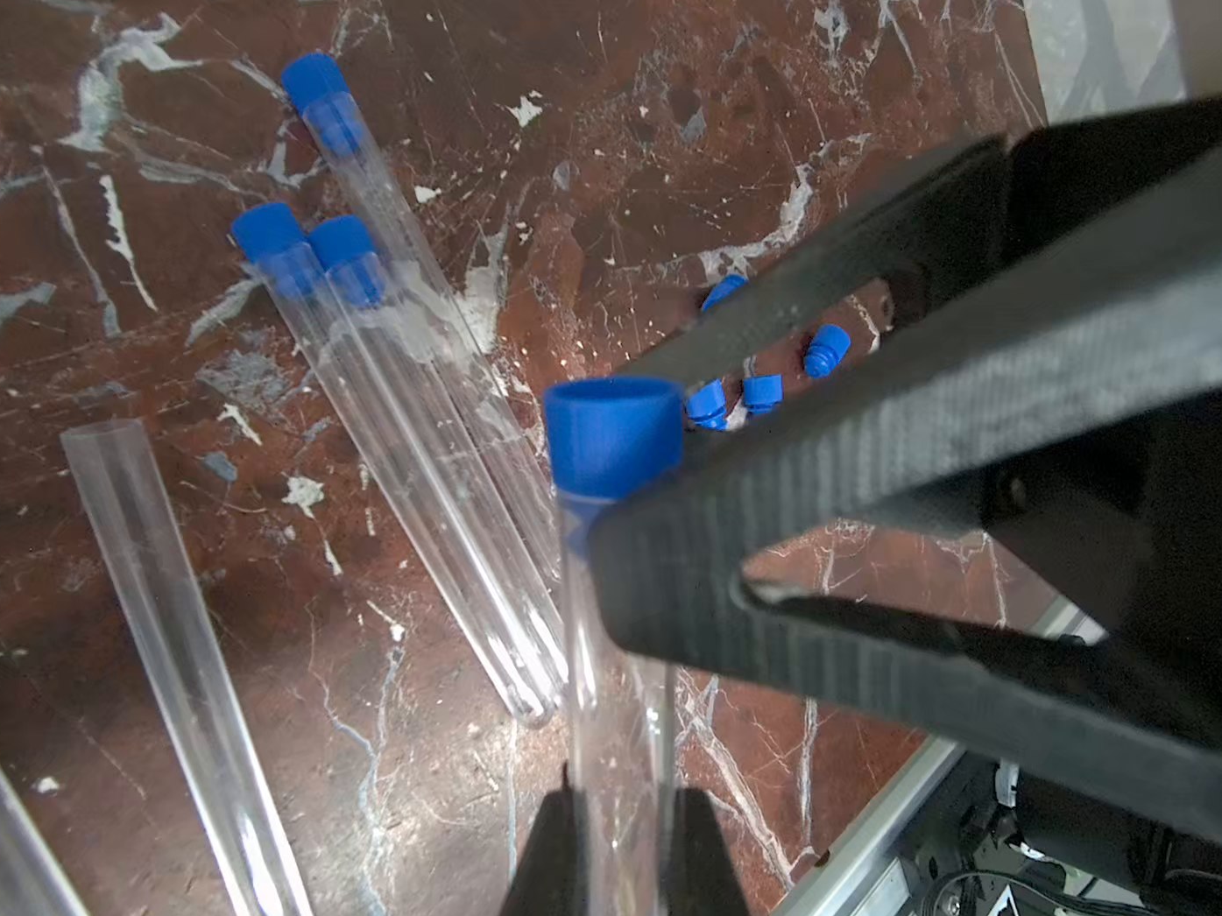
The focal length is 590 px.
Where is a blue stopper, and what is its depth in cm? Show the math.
Location: (617, 419)
Endpoints: (549, 445), (682, 429)
Apparent size = sqrt((682 - 549)^2 + (445 - 429)^2) = 134 px
True size ≈ 1.5 cm
Depth = focal length * true size / apparent size = 590 * 1.5 / 134 = 6.6 cm
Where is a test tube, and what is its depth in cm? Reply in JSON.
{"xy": [109, 452], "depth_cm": 14.4}
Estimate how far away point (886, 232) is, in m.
0.096
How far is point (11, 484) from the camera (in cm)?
13.5
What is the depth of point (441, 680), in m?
0.183
